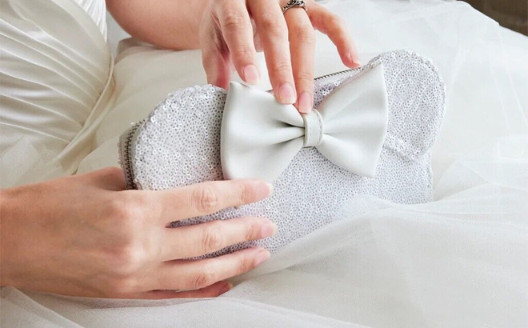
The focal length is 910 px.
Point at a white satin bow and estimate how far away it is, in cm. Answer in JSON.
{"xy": [292, 130], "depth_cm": 54.2}
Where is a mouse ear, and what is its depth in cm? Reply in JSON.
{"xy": [412, 102], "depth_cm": 60.3}
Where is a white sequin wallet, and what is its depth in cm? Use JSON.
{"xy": [297, 146], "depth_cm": 54.8}
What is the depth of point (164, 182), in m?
0.515
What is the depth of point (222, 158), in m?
0.528
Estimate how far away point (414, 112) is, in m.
0.607
